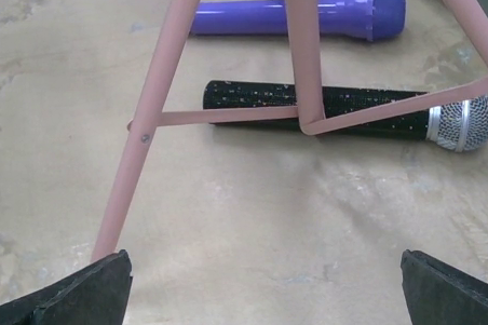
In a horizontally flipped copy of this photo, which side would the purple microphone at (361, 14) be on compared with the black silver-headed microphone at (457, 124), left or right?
right
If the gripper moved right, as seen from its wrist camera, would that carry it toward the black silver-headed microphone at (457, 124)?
yes
